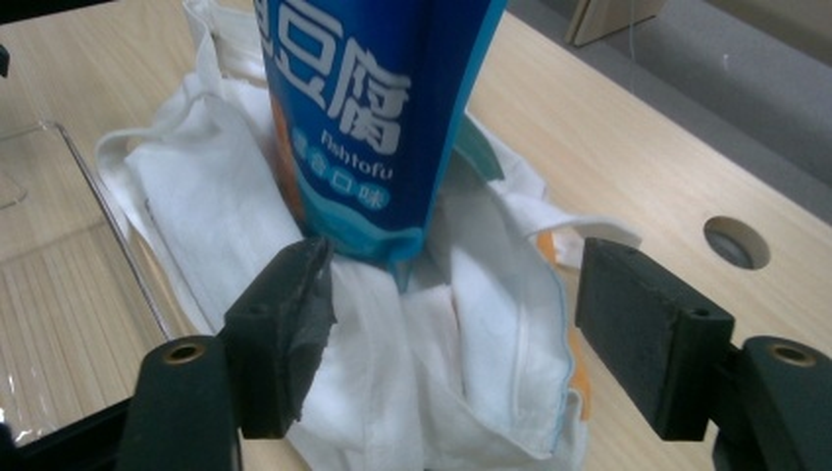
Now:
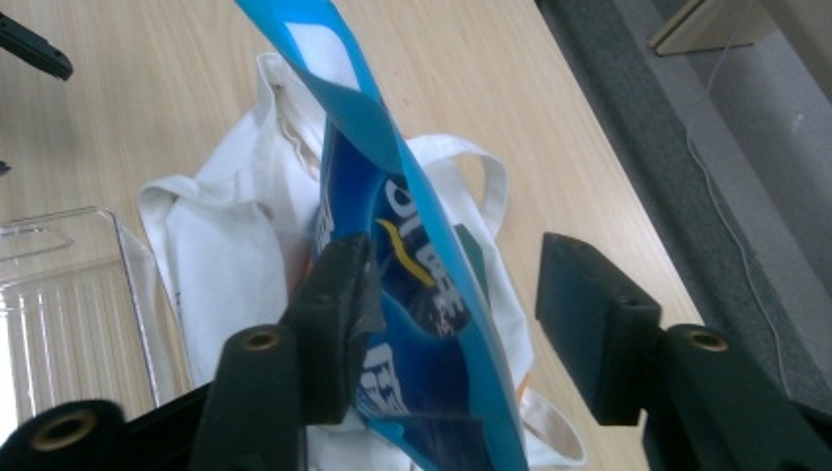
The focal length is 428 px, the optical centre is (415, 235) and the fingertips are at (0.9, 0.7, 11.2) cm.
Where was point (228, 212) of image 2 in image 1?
[187, 138]
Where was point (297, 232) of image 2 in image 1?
[262, 133]
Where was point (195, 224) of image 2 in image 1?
[155, 155]
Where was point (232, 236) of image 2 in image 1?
[196, 152]
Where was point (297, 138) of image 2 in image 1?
[243, 78]
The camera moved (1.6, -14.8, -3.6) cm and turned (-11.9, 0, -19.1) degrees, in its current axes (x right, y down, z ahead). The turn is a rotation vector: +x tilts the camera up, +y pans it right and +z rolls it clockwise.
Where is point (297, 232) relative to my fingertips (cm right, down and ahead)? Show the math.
Match in image 1: (262, 133)
Lens distortion: small
Without the rotation = (262, 133) rotated by (11.9, 0, 19.1) degrees = (310, -16)
Disparity in y = -16 − 232 = -248 px
Pixels from centre = -16 − 235 = -251 px
Depth = (focal length × move down − pixels from centre × move ahead) / disparity = (428 × (-14.8) − (-251) × (-3.6)) / (-248) = (-6334.4 − 903.6) / (-248) = -7238 / (-248) = 29.2 cm
Right of the camera = (x − centre x) × depth / focal length = (297 − 415) × 29.2 / 428 = -8.1 cm
Down from the camera = (y − centre y) × depth / focal length = (232 − 235) × 29.2 / 428 = -0.2 cm
Offset = (right, down, depth) − fingertips = (-8.1, -0.2, 29.2) − (0.9, 0.7, 11.2) = (-9.0, -0.9, 18.0) cm
If I closed now, would that point be between the fingertips? no
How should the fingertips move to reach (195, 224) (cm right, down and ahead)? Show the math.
Match in image 1: (155, 155)
Lens distortion: small
Without the rotation = (155, 155) rotated by (11.9, 0, 19.1) degrees = (192, -31)
Disparity in y = -31 − 224 = -255 px
Pixels from centre = -31 − 235 = -266 px
Depth = (focal length × move down − pixels from centre × move ahead) / disparity = (428 × (-14.8) − (-266) × (-3.6)) / (-255) = (-6334.4 − 957.6) / (-255) = -7292 / (-255) = 28.6 cm
Right of the camera = (x − centre x) × depth / focal length = (195 − 415) × 28.6 / 428 = -14.7 cm
Down from the camera = (y − centre y) × depth / focal length = (224 − 235) × 28.6 / 428 = -0.7 cm
Offset = (right, down, depth) − fingertips = (-14.7, -0.7, 28.6) − (0.9, 0.7, 11.2) = (-15.6, -1.4, 17.4) cm
If I closed now, would that point be between the fingertips? no
